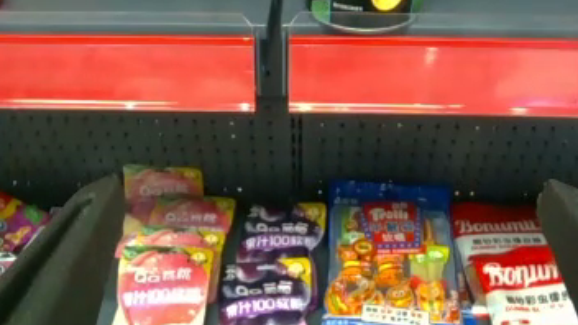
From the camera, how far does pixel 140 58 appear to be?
0.303m

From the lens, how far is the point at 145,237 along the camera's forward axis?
694 millimetres

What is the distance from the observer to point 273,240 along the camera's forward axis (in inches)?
27.50

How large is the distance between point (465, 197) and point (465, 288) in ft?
0.546

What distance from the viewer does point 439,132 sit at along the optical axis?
0.707 m

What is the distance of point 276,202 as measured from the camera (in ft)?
2.492

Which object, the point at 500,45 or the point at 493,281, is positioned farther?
the point at 493,281

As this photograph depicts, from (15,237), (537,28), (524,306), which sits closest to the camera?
(537,28)

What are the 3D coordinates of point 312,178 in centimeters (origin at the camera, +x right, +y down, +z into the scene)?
(3.4, 2.4, 75.4)

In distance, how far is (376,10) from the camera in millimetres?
287

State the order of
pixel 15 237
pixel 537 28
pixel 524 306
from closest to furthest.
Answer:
pixel 537 28 → pixel 524 306 → pixel 15 237

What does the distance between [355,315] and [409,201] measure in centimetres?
19.0

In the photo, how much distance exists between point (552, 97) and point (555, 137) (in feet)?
1.541

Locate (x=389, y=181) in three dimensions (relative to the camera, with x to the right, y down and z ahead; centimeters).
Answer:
(14.0, 2.8, 75.2)

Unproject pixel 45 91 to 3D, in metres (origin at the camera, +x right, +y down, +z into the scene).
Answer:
(-0.136, -0.039, 0.312)

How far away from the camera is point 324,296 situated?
2.108 feet

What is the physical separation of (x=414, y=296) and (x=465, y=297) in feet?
0.223

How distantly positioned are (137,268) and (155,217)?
0.341 feet

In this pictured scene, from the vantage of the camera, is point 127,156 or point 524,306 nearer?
point 524,306

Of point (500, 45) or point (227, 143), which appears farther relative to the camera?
point (227, 143)

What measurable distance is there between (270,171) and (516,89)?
0.490 meters

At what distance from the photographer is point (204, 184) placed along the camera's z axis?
2.548 feet

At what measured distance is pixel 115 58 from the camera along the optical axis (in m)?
0.304
